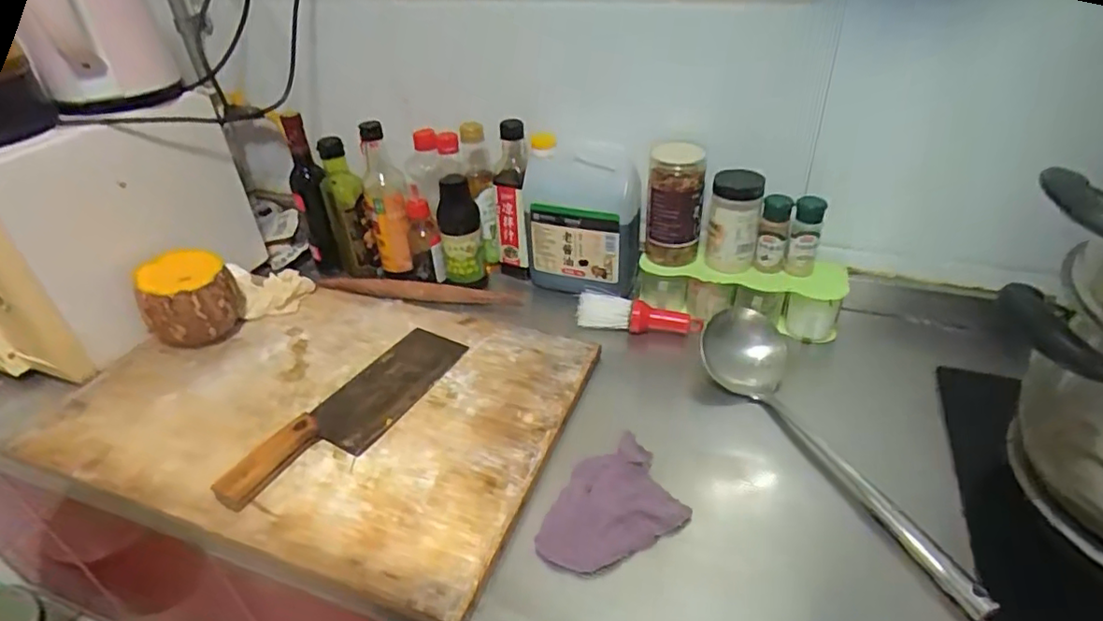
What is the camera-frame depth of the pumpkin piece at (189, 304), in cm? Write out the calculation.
Edge pixels: (135, 298), (244, 298)
Actual span across the line of sight ≈ 15.3 cm
Span in pixels = 244 - 135 = 109 px
Focal length ≈ 600 px
Distance = focal length · actual span / span in pixels = 600 · 15.3 / 109 = 84.2 cm
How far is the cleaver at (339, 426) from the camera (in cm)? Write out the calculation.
Edge pixels: (229, 509), (455, 342)
Actual span across the line of sight ≈ 34.1 cm
Span in pixels = √((455 - 229)² + (509 - 342)²) = 281 px
Distance = focal length · actual span / span in pixels = 600 · 34.1 / 281 = 72.8 cm
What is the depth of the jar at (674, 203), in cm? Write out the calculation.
Edge pixels: (679, 140), (670, 266)
Actual span across the line of sight ≈ 17.7 cm
Span in pixels = √((679 - 670)² + (266 - 140)²) = 126 px
Distance = focal length · actual span / span in pixels = 600 · 17.7 / 126 = 84.3 cm
